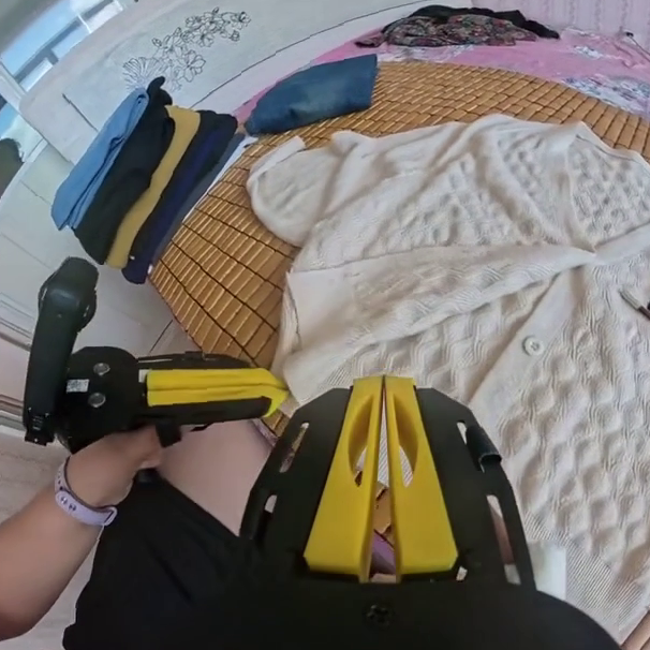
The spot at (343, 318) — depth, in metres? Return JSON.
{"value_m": 0.311}
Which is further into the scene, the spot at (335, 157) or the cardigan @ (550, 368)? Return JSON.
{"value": "spot at (335, 157)"}
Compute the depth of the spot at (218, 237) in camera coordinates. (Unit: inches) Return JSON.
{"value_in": 20.0}
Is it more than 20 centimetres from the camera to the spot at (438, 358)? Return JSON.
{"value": true}
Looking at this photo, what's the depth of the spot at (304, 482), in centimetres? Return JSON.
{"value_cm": 7.1}
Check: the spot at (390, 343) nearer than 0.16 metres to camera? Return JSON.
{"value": false}
